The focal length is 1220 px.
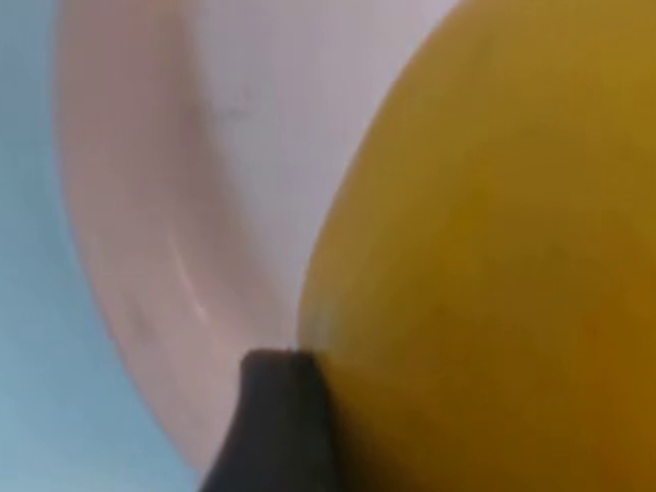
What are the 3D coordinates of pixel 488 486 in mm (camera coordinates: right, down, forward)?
(11, 17, 89)

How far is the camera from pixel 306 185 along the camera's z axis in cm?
19.8

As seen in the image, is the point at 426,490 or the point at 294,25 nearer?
the point at 426,490

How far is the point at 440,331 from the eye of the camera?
9.2cm

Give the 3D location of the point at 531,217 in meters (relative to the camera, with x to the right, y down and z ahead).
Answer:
(0.014, -0.002, 0.089)

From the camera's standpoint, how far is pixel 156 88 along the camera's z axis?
190mm

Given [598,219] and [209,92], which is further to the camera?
[209,92]

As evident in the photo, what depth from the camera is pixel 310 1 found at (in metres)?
0.19

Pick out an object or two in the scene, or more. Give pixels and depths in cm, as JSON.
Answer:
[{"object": "pink plate", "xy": [213, 57], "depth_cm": 19.1}, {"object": "fruit", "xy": [598, 262], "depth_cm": 8.6}]

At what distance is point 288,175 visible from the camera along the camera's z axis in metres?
0.20

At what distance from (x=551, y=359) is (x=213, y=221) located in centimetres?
11.9

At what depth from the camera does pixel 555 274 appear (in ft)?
0.29

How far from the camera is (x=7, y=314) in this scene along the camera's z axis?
215 millimetres

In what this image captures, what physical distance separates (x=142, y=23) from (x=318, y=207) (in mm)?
41

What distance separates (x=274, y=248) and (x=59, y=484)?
65mm

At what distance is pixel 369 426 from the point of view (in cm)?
9.7

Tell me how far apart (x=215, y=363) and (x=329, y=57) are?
54 mm

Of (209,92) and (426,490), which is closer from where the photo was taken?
(426,490)
